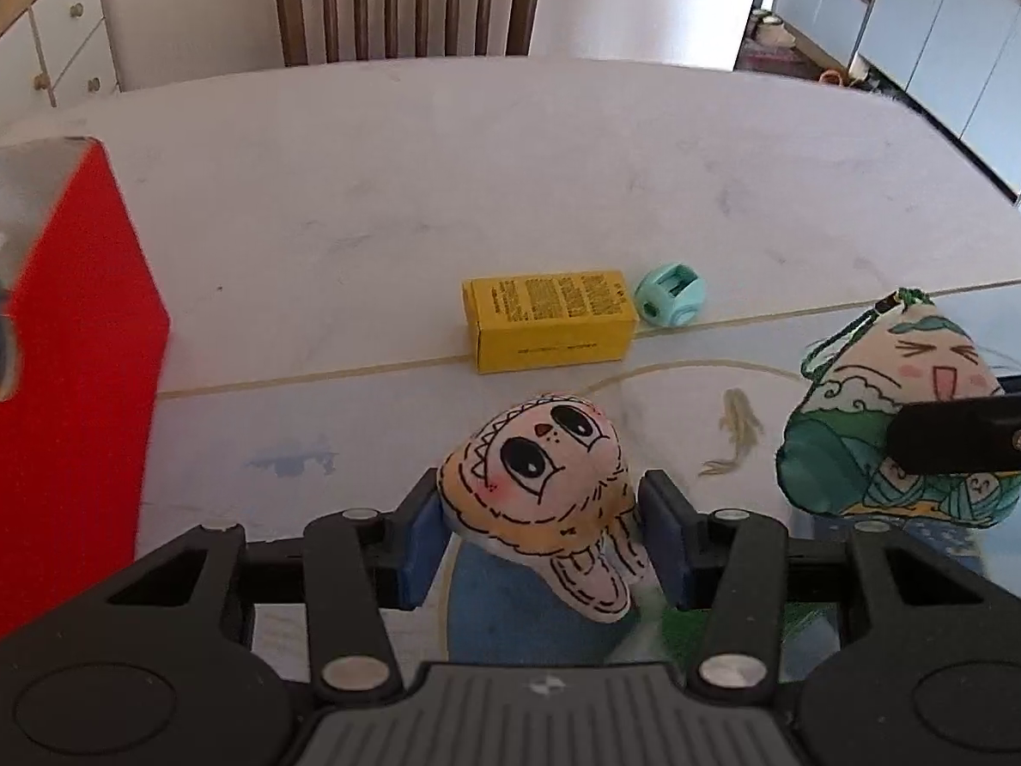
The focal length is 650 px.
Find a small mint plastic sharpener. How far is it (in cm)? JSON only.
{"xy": [671, 295], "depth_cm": 30.5}
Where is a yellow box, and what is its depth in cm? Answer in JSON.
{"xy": [550, 321], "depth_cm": 26.9}
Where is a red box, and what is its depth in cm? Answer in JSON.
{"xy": [51, 377], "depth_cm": 15.8}
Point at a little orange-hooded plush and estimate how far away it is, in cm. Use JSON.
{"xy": [540, 489], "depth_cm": 13.6}
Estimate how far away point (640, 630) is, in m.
0.21
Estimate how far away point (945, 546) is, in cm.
24.7
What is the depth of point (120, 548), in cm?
19.1
